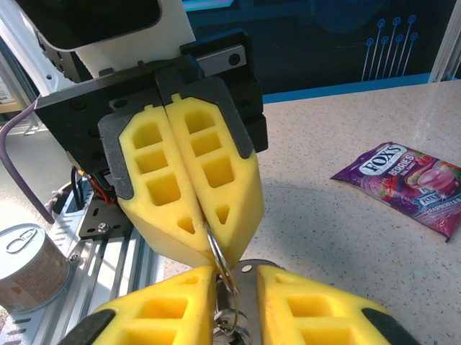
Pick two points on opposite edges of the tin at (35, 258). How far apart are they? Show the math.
True size ≈ 9.2 cm
Edges: (35, 224), (35, 310)
Size in pixels = 310 - 224 = 86 px
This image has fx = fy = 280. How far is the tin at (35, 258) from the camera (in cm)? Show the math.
Depth = focal length · true size / size in pixels = 280 · 9.2 / 86 = 30.0 cm
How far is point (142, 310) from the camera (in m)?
0.07
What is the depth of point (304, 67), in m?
0.69
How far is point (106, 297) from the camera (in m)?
0.31
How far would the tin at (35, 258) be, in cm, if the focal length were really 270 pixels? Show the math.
Depth = focal length · true size / size in pixels = 270 · 9.2 / 86 = 28.9 cm
